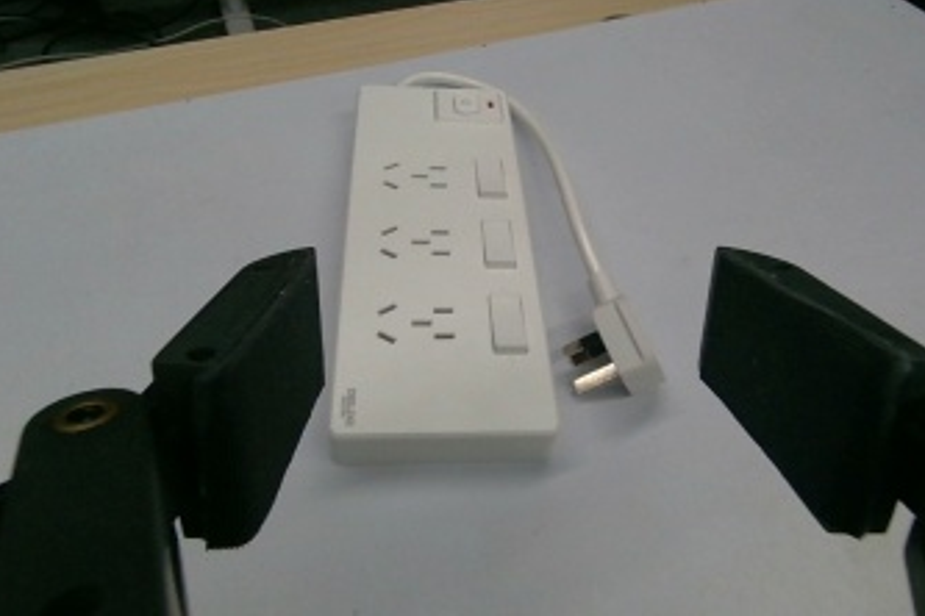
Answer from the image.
Prompt: If the image were rotated a full 360 degrees, which side would the plug be on, right or left?
Response: right

Prompt: Which border of the frame, right or left, lies furthest from the plug?
Response: left

